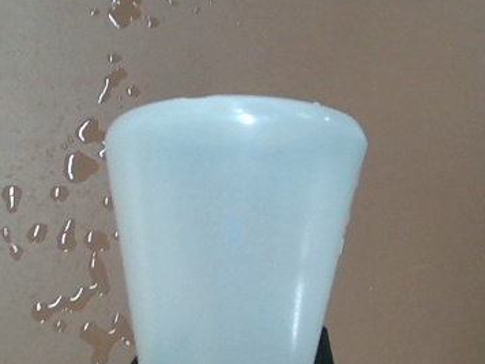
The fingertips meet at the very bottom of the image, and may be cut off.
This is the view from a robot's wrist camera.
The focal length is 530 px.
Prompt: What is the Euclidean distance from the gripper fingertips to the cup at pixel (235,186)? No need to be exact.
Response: The gap is 7 centimetres.

